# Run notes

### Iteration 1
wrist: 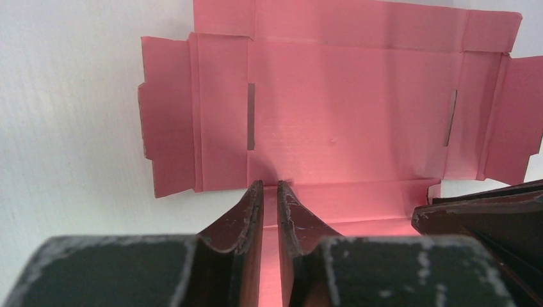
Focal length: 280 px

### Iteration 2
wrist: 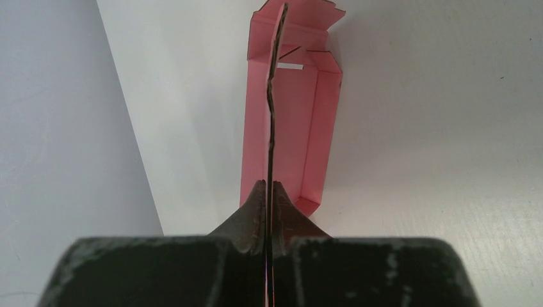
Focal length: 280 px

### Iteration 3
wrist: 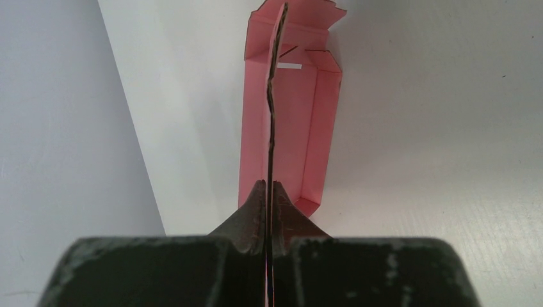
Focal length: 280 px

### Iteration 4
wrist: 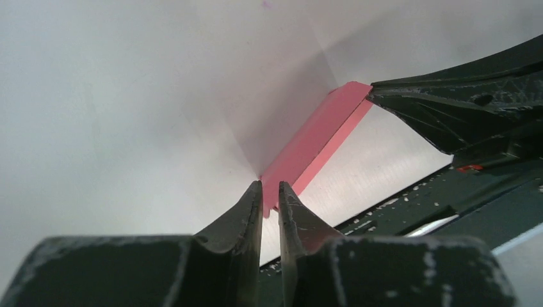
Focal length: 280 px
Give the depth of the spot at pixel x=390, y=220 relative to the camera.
327 mm
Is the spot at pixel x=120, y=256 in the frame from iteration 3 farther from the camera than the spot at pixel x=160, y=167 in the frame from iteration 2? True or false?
false
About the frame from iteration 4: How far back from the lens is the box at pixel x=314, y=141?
229 mm
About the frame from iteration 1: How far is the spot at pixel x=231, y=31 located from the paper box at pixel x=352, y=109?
77 mm
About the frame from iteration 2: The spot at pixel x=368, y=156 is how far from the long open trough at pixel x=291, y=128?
65 mm
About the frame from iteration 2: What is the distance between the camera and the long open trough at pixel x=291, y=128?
222 mm
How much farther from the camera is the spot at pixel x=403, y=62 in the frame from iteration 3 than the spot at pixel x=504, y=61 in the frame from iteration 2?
34 mm
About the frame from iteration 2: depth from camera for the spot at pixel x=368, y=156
217 mm
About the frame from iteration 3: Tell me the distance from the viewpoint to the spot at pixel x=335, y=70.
216 mm
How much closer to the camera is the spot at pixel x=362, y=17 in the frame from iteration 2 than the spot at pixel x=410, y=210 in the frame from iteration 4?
127 mm
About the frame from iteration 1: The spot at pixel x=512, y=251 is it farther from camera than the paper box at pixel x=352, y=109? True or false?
false
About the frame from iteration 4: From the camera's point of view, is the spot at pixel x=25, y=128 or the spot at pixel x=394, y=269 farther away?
the spot at pixel x=25, y=128
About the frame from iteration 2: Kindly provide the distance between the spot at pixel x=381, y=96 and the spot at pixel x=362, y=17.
60 mm
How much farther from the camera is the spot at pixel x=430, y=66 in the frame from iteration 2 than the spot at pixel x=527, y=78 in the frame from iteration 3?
31 mm
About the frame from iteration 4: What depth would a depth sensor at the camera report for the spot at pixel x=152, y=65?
294 mm
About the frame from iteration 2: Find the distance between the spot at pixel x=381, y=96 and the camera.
201 mm
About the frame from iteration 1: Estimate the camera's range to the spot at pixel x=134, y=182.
145 mm
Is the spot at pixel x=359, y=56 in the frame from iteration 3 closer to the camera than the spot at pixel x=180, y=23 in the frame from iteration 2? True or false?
true
